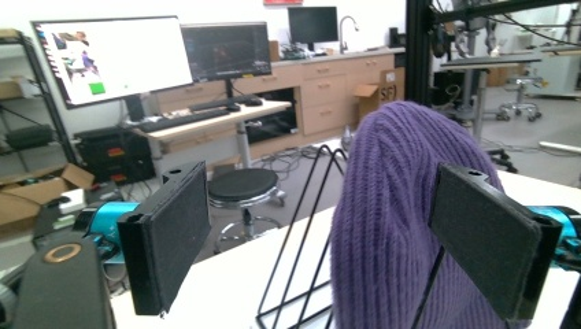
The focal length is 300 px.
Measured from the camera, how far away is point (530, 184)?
21.98 inches

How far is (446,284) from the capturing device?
7.61 inches

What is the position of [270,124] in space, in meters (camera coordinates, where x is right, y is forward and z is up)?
(-0.184, 2.906, 0.384)

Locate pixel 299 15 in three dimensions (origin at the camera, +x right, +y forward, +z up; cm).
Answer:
(10.8, 319.9, 159.7)

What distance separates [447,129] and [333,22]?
3626mm

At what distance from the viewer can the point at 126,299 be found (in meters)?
0.375

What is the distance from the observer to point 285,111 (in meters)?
2.955

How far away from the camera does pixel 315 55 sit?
323.4 cm

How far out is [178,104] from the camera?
2.391 m

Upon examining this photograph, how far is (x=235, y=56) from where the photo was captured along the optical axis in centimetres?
184.3

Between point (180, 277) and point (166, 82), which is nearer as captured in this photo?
point (180, 277)

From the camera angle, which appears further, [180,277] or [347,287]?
[347,287]

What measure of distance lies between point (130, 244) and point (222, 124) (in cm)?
142.3

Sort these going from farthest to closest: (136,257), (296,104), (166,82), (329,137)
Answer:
(329,137)
(296,104)
(166,82)
(136,257)

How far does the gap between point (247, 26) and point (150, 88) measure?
2.340 feet

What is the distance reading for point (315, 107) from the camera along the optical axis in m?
3.041

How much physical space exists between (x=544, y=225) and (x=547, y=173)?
8.224 ft
